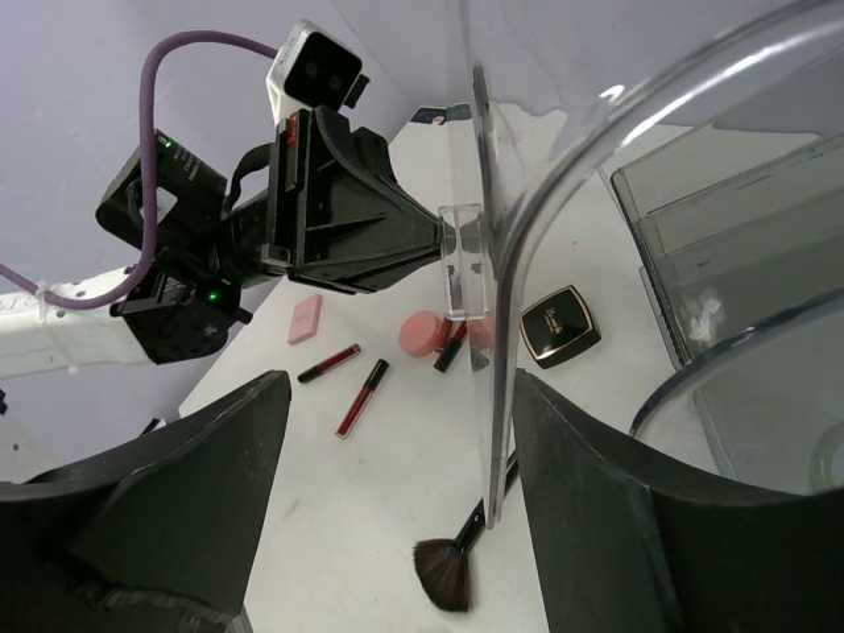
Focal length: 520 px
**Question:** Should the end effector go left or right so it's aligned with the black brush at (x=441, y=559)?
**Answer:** right

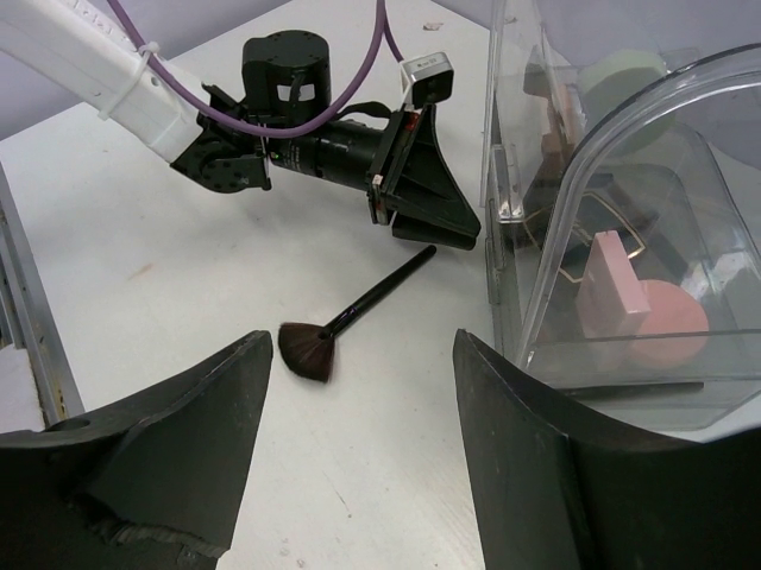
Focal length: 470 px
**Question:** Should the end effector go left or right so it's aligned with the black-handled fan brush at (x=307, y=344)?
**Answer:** left

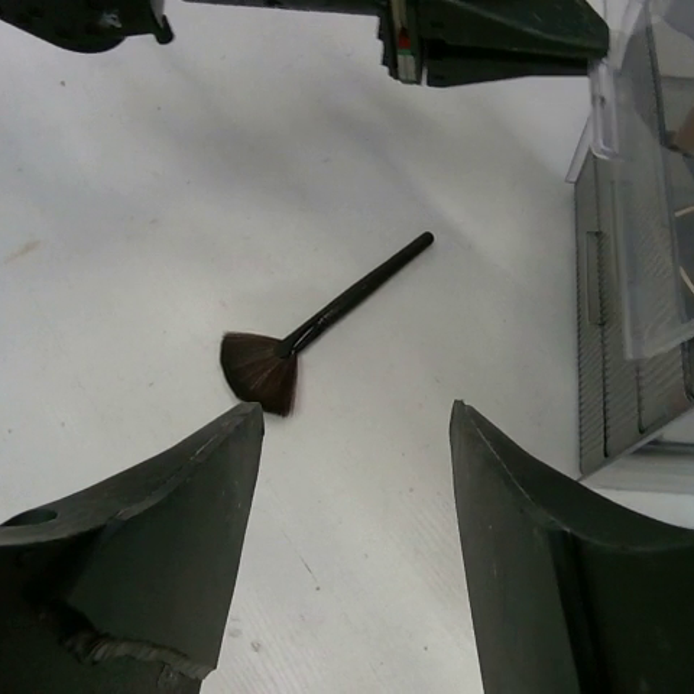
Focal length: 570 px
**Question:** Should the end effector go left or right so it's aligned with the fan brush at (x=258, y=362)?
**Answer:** left

